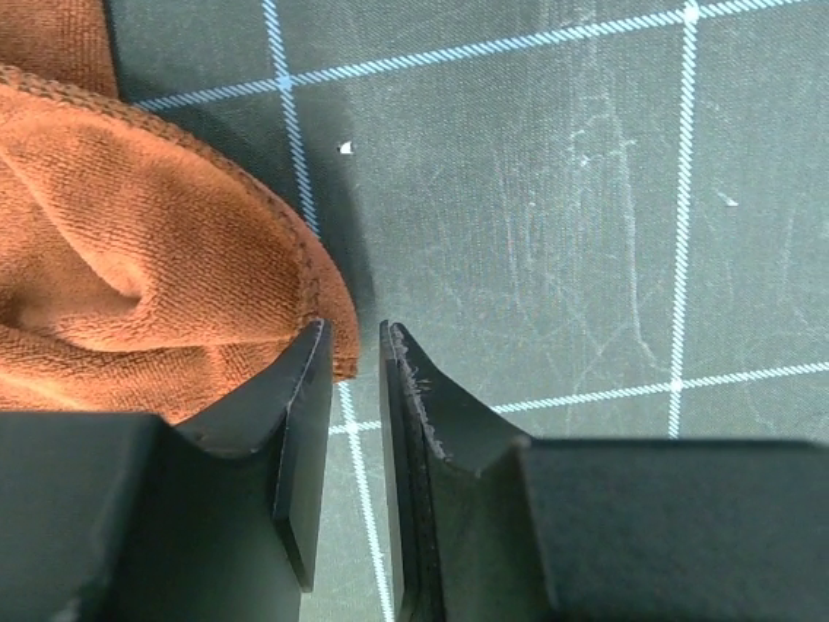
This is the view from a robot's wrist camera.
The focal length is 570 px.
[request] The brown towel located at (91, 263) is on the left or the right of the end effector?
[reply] Confirmed: left.
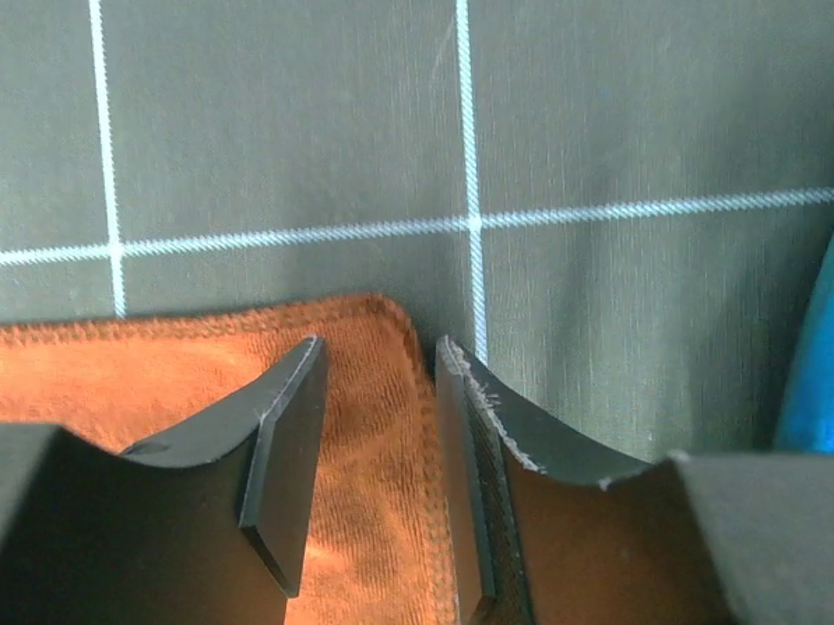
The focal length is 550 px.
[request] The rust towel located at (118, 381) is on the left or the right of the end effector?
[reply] Confirmed: left.
